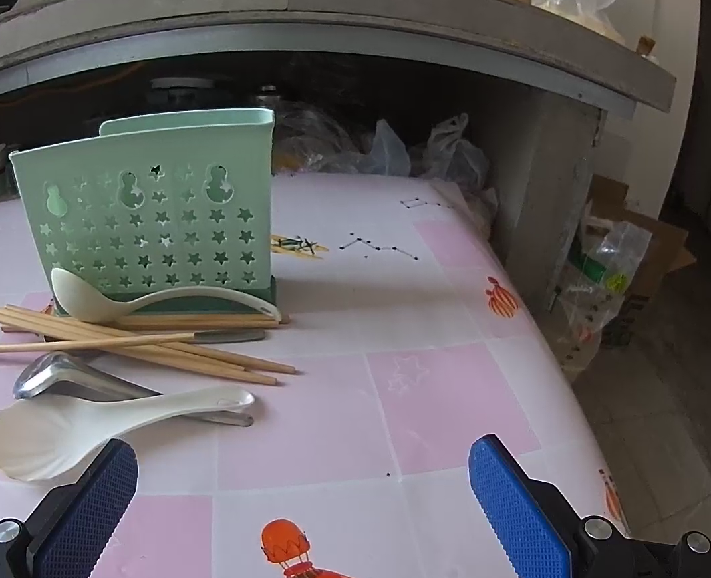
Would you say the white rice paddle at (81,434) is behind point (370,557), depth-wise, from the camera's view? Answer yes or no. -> yes
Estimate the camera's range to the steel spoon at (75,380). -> 7.9 inches
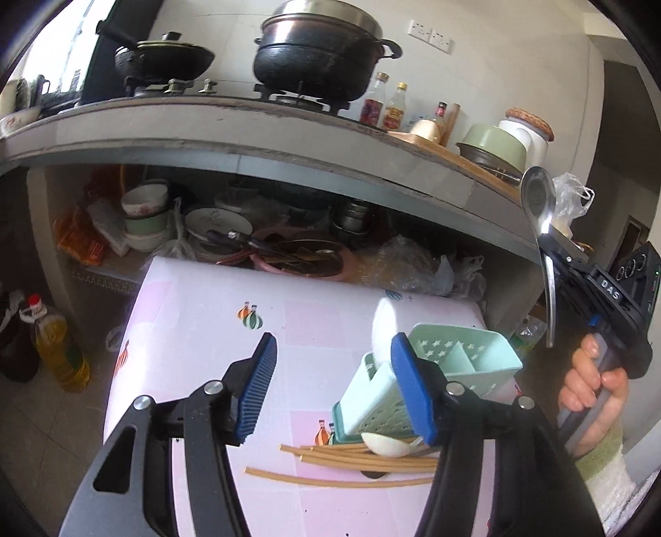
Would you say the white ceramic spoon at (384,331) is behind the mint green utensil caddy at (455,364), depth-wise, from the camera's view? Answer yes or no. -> no
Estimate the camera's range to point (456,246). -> 33.5 inches
